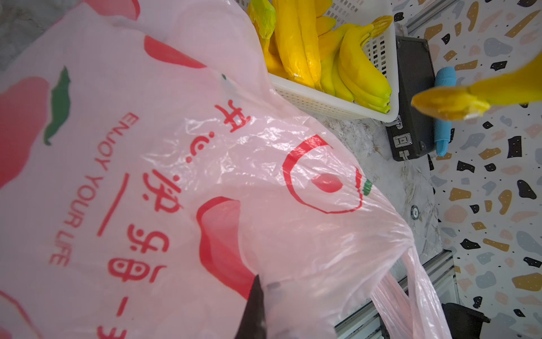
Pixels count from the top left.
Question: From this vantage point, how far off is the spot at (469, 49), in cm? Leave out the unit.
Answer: 55.6

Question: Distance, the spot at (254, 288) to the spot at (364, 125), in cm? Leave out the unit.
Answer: 50.5

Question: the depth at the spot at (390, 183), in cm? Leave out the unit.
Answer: 51.7

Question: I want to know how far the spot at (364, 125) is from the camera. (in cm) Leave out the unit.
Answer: 48.5

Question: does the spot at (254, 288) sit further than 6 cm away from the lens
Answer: Yes.

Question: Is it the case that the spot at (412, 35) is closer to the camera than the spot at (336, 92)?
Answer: No.

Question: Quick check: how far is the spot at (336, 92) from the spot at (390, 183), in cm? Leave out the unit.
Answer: 29.2

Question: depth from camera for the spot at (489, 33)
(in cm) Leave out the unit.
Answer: 52.1

